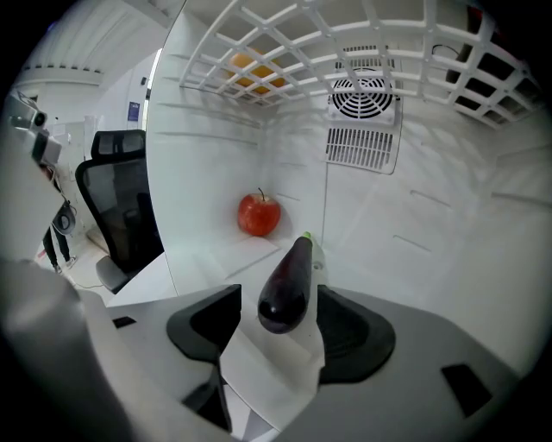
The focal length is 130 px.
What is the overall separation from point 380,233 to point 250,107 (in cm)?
28.8

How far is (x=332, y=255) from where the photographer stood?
20.2cm

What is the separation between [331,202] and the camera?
186 mm

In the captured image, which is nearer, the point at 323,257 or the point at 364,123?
the point at 364,123

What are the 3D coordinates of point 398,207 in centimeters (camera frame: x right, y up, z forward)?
(14.9, 1.7, 12.6)

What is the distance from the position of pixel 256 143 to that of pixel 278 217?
5.74 inches

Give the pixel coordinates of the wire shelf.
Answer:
[285, 44]

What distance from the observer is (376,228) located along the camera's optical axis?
0.491 ft

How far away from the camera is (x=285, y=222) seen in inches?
9.97

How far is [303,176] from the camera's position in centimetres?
20.8

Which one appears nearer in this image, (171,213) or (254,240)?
(171,213)

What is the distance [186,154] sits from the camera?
155mm

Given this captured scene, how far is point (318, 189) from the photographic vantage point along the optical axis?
0.640 ft

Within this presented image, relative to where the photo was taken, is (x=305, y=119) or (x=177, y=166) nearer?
(x=177, y=166)

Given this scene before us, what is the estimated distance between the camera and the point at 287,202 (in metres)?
0.24

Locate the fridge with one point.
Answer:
(430,224)

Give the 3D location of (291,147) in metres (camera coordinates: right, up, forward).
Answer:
(0.027, 0.128, 0.206)

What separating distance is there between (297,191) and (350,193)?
8.7 cm

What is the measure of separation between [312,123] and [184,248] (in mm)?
297
